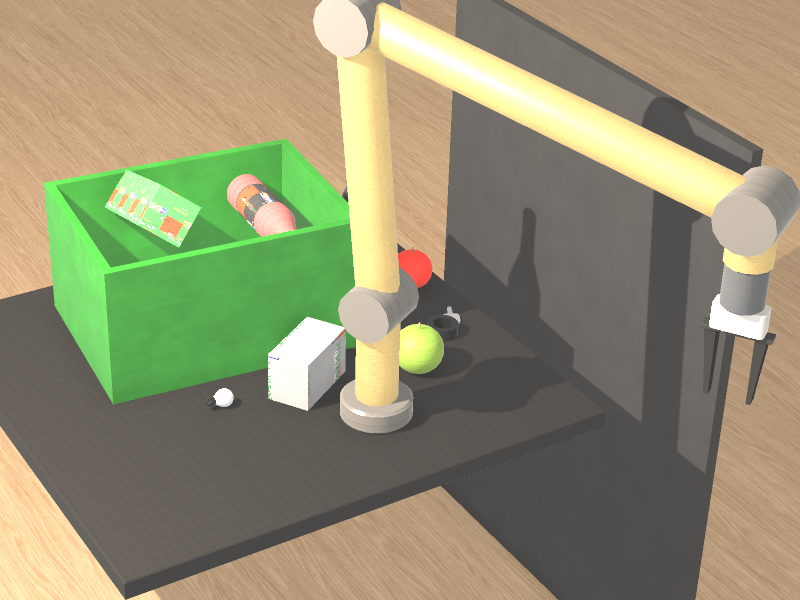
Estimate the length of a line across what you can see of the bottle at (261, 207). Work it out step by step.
Actual span ≈ 5.7 cm
Opposite edges: (248, 221), (274, 195)
Span in the image = sqrt((274 - 248)^2 + (221 - 195)^2) = 37 px
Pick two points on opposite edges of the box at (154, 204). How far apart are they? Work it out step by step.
Actual span ≈ 6.6 cm
Opposite edges: (142, 227), (164, 187)
Span in the image = sqrt((164 - 142)^2 + (227 - 187)^2) = 46 px
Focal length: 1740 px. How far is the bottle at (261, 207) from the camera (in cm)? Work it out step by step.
Distance = focal length * actual span / span in the image = 1740 * 5.7 / 37 = 268.1 cm
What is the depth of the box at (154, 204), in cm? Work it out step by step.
Distance = focal length * actual span / span in the image = 1740 * 6.6 / 46 = 249.7 cm
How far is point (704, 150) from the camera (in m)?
2.54
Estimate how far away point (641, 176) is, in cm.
209.6
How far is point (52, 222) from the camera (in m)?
2.65
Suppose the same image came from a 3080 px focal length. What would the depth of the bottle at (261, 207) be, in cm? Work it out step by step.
Distance = focal length * actual span / span in the image = 3080 * 5.7 / 37 = 474.5 cm
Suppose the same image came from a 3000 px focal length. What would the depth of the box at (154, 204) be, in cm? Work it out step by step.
Distance = focal length * actual span / span in the image = 3000 * 6.6 / 46 = 430.4 cm
